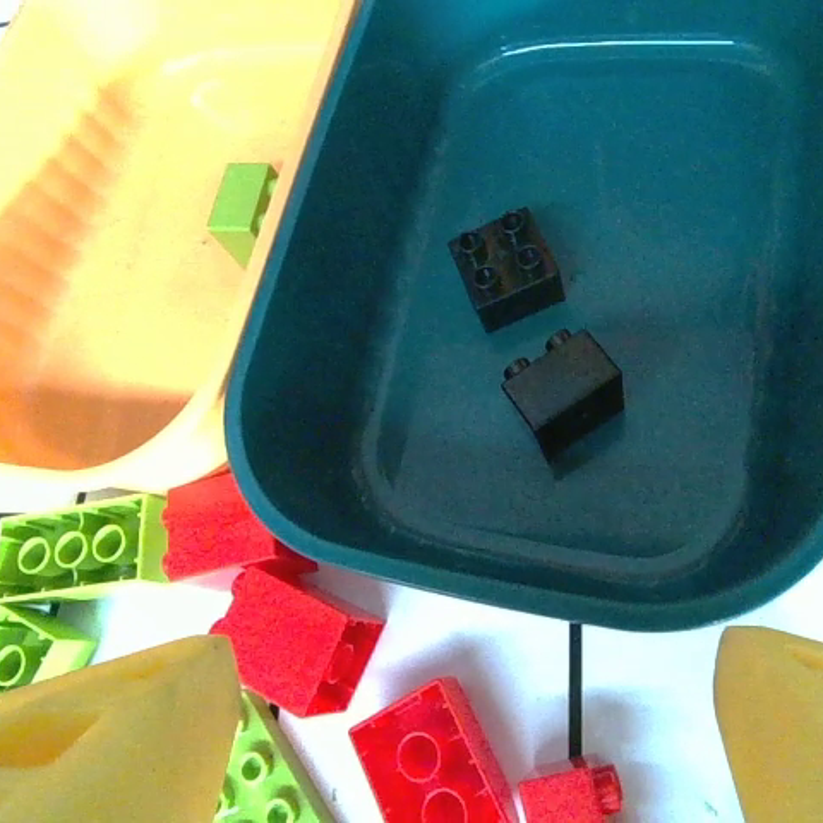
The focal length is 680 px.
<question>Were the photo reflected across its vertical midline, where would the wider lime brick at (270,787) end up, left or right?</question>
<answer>Right.</answer>
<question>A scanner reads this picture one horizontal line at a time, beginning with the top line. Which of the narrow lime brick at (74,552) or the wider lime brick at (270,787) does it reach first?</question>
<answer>The narrow lime brick.</answer>
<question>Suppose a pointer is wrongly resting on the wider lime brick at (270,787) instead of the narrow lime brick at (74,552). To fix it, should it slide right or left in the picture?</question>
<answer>Left.</answer>
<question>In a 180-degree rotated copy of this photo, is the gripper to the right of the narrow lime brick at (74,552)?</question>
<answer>No.</answer>
